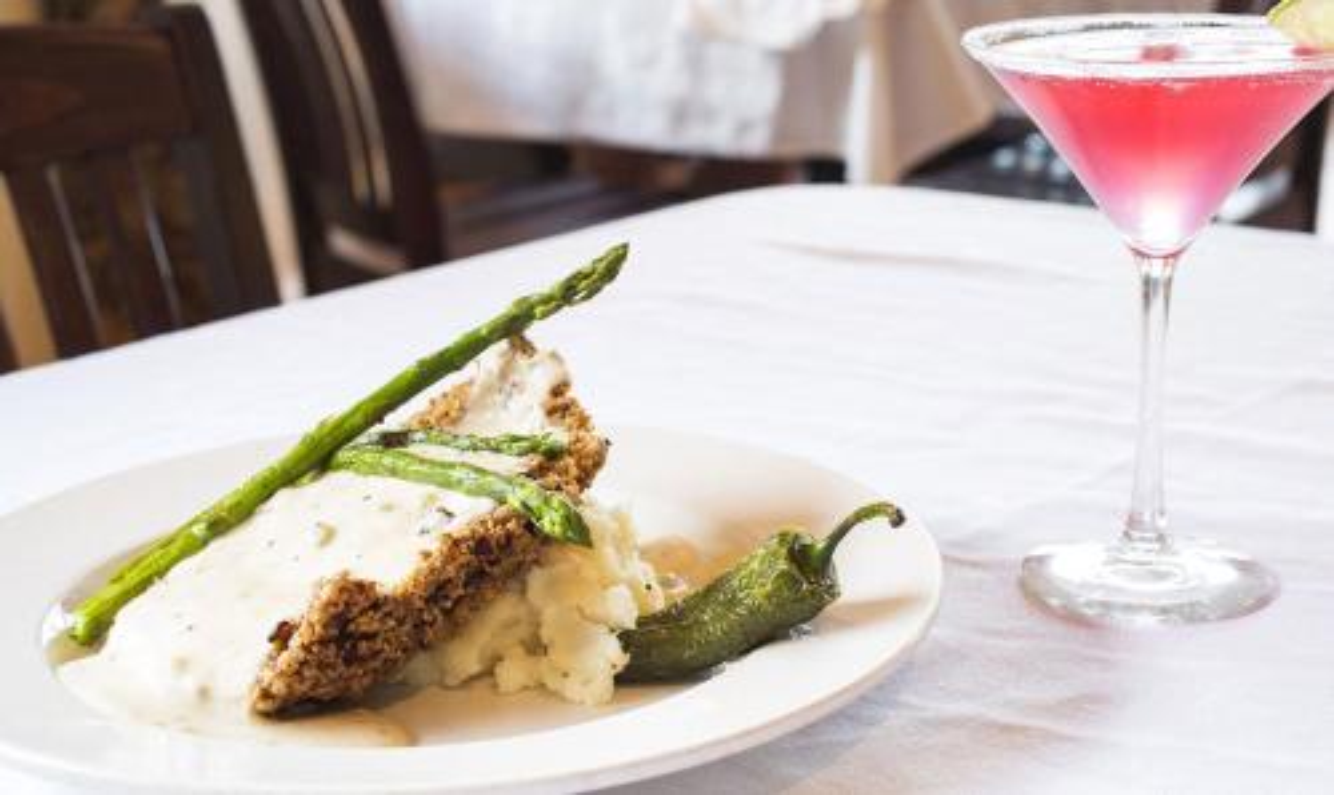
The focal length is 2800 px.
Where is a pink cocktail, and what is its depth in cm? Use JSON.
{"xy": [1164, 140], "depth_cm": 81.0}
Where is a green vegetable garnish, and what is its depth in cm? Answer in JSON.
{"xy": [332, 441], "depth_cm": 80.3}
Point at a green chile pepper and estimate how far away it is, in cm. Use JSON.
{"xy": [743, 604], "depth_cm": 73.3}
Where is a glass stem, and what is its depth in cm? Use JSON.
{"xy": [1151, 409], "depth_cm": 82.0}
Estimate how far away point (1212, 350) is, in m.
1.037
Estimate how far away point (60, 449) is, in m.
0.982
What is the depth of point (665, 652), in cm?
73.7
